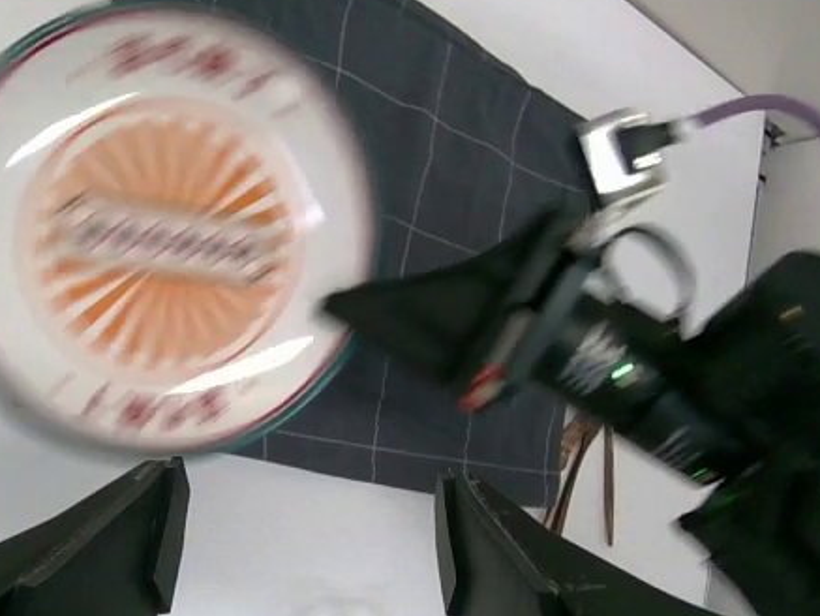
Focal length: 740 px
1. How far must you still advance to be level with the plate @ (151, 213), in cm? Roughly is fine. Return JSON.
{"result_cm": 19}
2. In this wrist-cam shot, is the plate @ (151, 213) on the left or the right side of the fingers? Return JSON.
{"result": "left"}
